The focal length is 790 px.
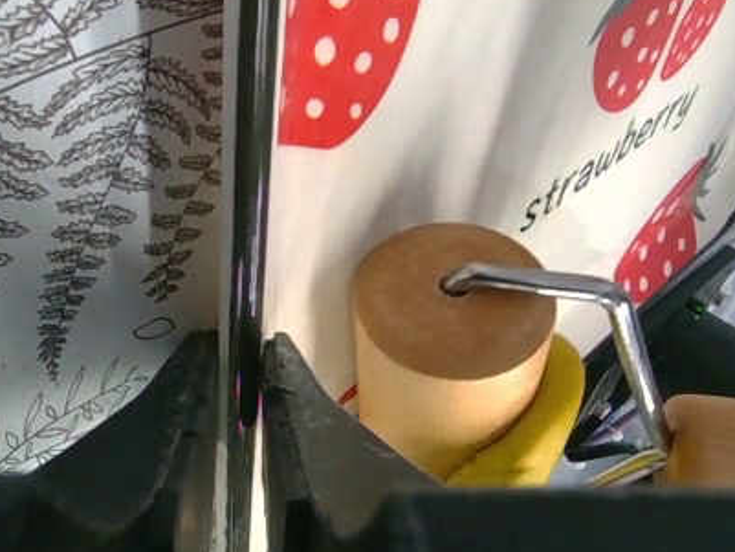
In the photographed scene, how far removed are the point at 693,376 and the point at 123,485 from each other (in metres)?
0.45

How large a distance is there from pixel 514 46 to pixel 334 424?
110mm

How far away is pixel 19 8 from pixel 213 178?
1.82 inches

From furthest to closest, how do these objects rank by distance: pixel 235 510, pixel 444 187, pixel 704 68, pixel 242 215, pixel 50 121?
1. pixel 704 68
2. pixel 444 187
3. pixel 235 510
4. pixel 242 215
5. pixel 50 121

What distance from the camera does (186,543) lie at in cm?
8.8

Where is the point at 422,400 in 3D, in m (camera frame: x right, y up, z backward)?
(0.010, -0.025, -0.165)

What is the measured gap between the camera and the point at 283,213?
0.14 m

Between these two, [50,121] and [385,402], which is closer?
[50,121]

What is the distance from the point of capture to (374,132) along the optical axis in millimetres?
151

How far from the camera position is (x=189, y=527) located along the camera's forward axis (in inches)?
3.60

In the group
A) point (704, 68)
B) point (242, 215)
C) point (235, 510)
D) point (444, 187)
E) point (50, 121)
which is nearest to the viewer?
point (50, 121)

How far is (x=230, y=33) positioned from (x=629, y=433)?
422mm

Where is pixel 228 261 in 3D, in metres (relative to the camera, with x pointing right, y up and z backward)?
(-0.025, 0.003, -0.136)

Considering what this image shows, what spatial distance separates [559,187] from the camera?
245mm

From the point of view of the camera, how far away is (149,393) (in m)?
0.10

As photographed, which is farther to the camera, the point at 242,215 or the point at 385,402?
the point at 385,402

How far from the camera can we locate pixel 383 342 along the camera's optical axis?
162 mm

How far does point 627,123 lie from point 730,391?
25.8cm

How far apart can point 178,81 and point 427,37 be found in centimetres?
5.7

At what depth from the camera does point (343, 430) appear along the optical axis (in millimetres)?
96

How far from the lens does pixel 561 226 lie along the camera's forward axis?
0.871 feet

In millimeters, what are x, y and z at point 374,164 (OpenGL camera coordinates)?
(1, 22, -157)

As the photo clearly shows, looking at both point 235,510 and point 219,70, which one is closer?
point 219,70
